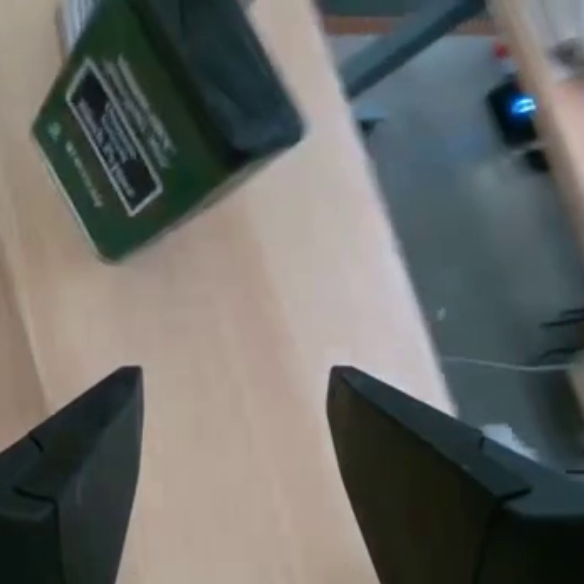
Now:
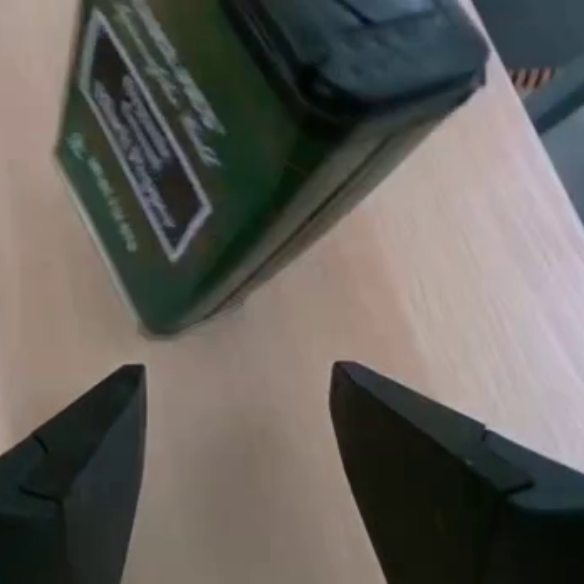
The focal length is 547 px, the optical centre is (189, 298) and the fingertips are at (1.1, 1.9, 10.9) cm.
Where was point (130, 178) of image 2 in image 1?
[101, 161]
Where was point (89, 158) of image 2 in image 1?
[66, 142]
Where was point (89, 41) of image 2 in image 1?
[79, 75]
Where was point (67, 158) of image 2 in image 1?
[44, 138]
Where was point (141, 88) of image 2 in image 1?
[119, 113]
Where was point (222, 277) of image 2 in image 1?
[166, 229]
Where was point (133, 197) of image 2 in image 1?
[103, 173]
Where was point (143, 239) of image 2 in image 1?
[108, 200]
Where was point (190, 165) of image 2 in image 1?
[150, 164]
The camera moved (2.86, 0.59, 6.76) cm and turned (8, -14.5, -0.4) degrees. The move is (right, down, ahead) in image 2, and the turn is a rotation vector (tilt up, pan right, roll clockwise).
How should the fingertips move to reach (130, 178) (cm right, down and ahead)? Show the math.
Same point in image 1: (101, 161)
Lens distortion: small
Without the rotation = (101, 161) rotated by (-8, 14.5, 0.4) degrees = (242, 241)
Shift in x = 242 - 130 = 112 px
Pixels from centre = 242 - 189 = 53 px
Depth = (focal length · move right - pixels from centre · move ahead) / shift = (547 · 2.86 - 53 · 6.76) / 112 = (1564.42 - 358.28) / 112 = 1206.14 / 112 = 10.8 cm
Right of the camera = (x - centre x) · depth / focal length = (130 - 189) · 10.8 / 547 = -1.2 cm
Down from the camera = (y - centre y) · depth / focal length = (178 - 298) · 10.8 / 547 = -2.4 cm
Offset = (right, down, depth) - fingertips = (-1.2, -2.4, 10.8) - (1.1, 1.9, 10.9) = (-2.3, -4.3, -0.1) cm
Between the fingers? no
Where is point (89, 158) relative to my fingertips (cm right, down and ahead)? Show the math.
Same point in image 1: (66, 142)
Lens distortion: small
Without the rotation = (66, 142) rotated by (-8, 14.5, 0.4) degrees = (209, 225)
Shift in x = 209 - 89 = 120 px
Pixels from centre = 209 - 189 = 20 px
Depth = (focal length · move right - pixels from centre · move ahead) / shift = (547 · 2.86 - 20 · 6.76) / 120 = (1564.42 - 135.2) / 120 = 1429.22 / 120 = 11.9 cm
Right of the camera = (x - centre x) · depth / focal length = (89 - 189) · 11.9 / 547 = -2.2 cm
Down from the camera = (y - centre y) · depth / focal length = (158 - 298) · 11.9 / 547 = -3.0 cm
Offset = (right, down, depth) - fingertips = (-2.2, -3.0, 11.9) - (1.1, 1.9, 10.9) = (-3.3, -4.9, 1.0) cm
Between the fingers? no
